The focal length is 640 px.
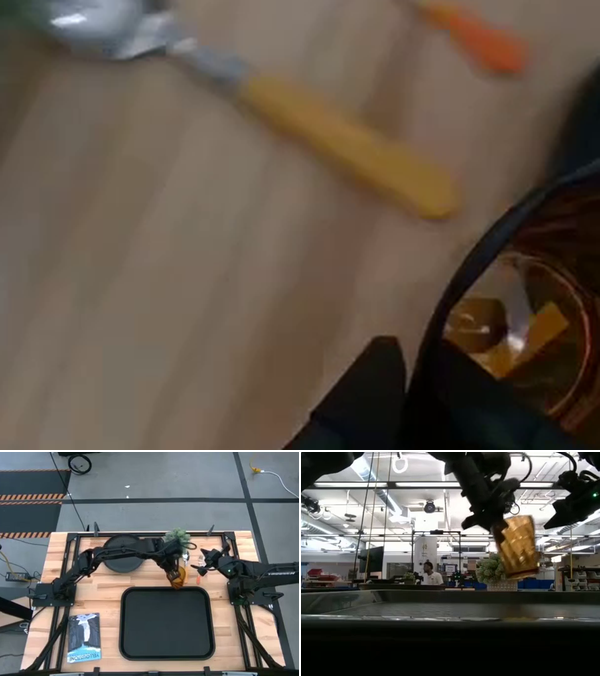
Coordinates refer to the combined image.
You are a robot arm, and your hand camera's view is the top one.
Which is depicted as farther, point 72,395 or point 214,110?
point 214,110

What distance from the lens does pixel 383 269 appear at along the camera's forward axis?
0.816 feet

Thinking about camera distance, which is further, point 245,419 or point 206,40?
point 206,40

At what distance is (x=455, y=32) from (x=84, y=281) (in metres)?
0.178

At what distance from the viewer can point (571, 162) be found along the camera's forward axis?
9.58 inches

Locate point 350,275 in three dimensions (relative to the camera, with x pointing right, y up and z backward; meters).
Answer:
(0.020, -0.020, -0.247)

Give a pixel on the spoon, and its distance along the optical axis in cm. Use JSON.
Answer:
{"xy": [241, 86], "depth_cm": 25.4}

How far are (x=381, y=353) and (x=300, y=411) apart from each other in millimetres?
150

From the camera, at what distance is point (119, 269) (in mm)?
240

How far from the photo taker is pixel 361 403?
7.7 cm

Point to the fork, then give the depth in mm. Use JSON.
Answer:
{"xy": [480, 38], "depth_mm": 268}

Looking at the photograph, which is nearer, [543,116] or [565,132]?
[565,132]

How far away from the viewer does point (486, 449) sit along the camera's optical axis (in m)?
0.066

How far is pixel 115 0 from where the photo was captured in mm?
248

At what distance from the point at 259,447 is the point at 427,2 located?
19.1 cm

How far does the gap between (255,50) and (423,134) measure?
75mm

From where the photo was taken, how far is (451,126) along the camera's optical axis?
10.31 inches

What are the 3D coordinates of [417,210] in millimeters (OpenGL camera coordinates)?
(47, 6, -251)

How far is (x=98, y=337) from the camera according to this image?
234mm
